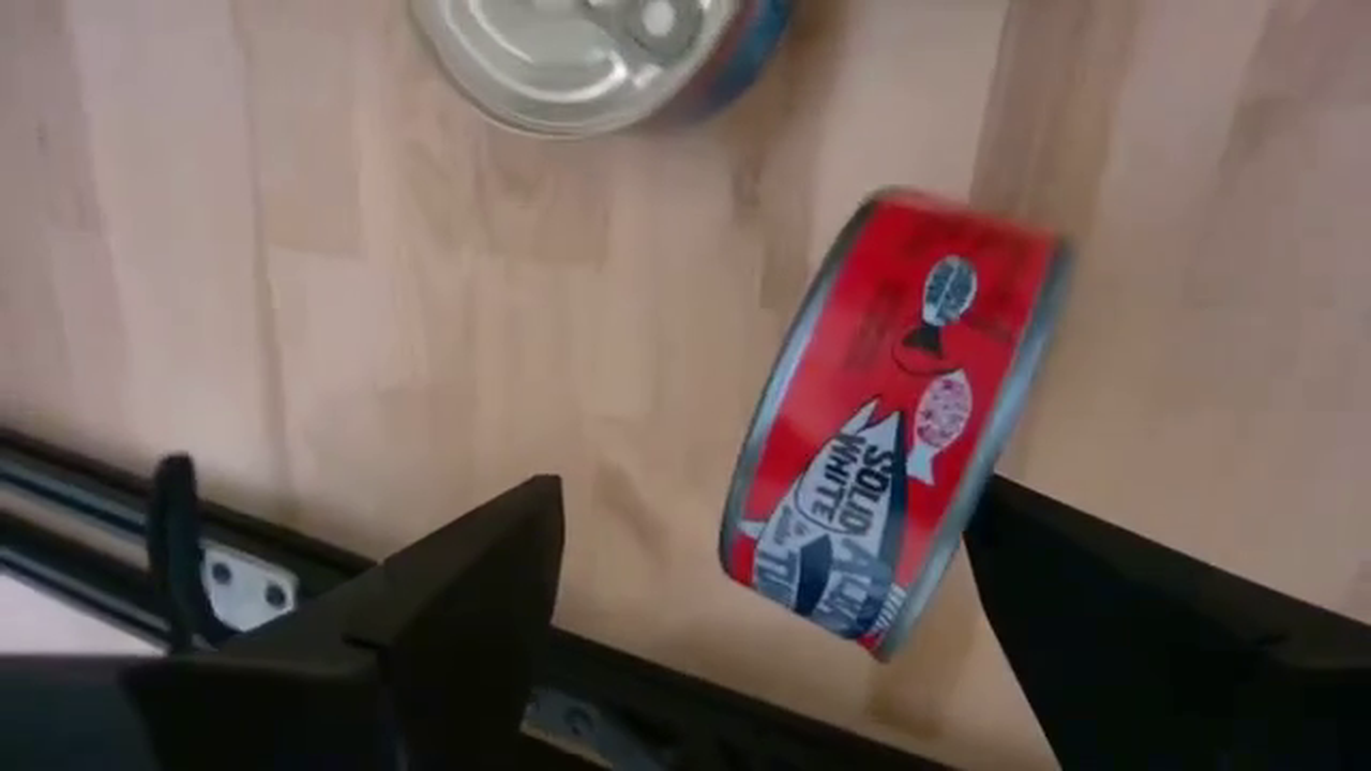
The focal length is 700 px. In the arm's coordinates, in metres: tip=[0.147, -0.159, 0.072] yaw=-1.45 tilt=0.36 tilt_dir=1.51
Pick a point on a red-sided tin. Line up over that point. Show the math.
Red-sided tin: pixel (892, 397)
Spot straight below the gripper: (754, 513)
Gap right in the picture ≈ 0.020 m
Gap up in the picture ≈ 0.021 m
Picture right, in the arm's axes = (cos(yaw), sin(yaw)) = (cos(-1.45), sin(-1.45)) = (0.121, -0.993)
Picture up, in the arm's axes = (-sin(yaw), cos(yaw)) = (0.993, 0.121)
Move = gap right × picture right + gap up × picture up = 0.020 × (0.121, -0.993) + 0.021 × (0.993, 0.121) = (0.023, -0.017) m
Goal = tip + move = (0.147, -0.159) + (0.023, -0.017) = (0.170, -0.176) m
Length of the move = √(0.023² + (-0.017)²) = 0.029 m
Already lined up (within 0.02 m)? 0.029 ≥ 0.02, so no
